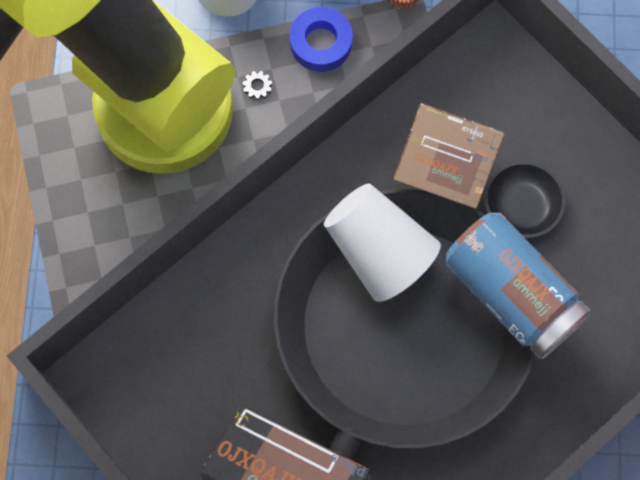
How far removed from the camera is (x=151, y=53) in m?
1.12

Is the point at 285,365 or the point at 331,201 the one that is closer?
the point at 285,365

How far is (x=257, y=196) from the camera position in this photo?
1.31 metres

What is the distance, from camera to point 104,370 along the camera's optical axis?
1.26 meters

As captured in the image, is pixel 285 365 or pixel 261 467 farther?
pixel 285 365

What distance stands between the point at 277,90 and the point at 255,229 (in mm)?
145

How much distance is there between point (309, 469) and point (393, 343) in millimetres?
180

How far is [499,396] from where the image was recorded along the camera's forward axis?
1.23 m

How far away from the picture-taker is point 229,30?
1368 mm

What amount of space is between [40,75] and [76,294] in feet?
2.68

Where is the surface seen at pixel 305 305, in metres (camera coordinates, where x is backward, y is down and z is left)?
(-1.277, 0.061, 0.014)

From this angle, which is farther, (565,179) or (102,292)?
(565,179)

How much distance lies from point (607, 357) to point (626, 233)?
123 millimetres

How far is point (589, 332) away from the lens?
1.27 metres

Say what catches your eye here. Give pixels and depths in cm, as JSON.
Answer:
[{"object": "box", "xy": [448, 156], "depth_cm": 123.7}, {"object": "pan", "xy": [397, 344], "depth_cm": 126.8}]

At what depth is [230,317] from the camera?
1280 mm

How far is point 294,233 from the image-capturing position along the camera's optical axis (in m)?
1.30

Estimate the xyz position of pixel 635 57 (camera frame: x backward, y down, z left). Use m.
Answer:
(-1.359, -0.181, -0.313)
